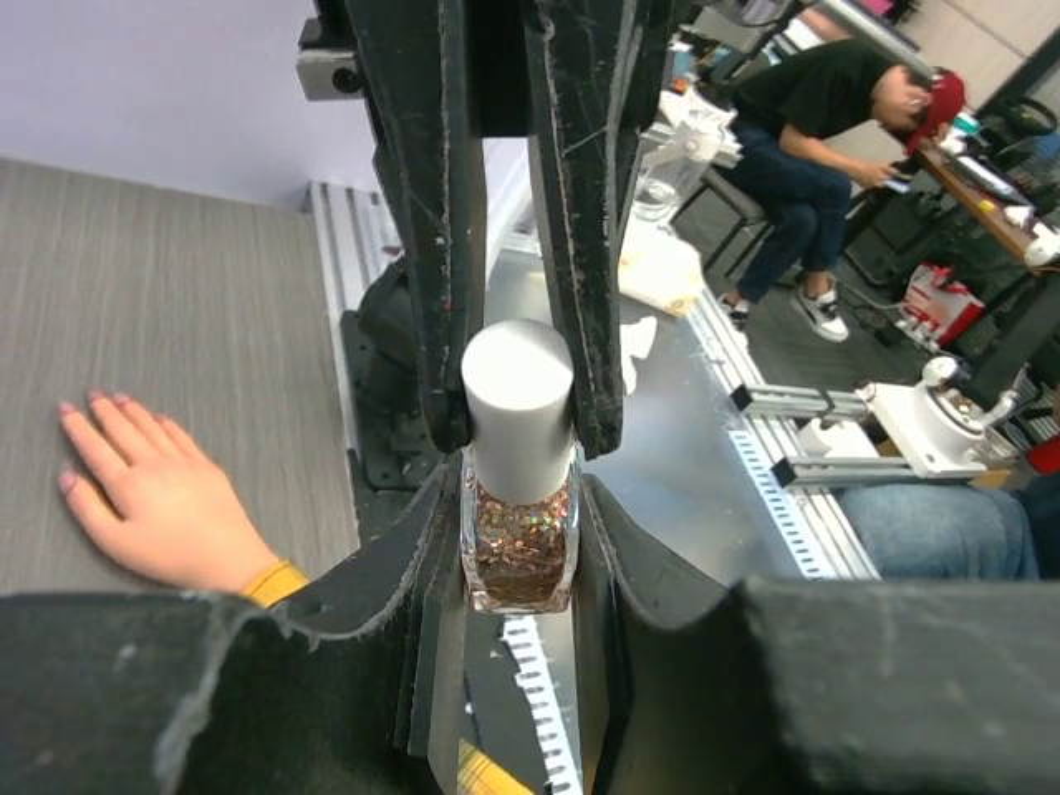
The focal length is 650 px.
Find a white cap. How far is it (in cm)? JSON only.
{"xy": [517, 368], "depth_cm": 8.8}
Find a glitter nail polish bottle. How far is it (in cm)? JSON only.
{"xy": [520, 489], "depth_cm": 10.3}
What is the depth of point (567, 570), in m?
0.113
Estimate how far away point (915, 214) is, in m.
3.746
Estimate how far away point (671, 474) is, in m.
0.698
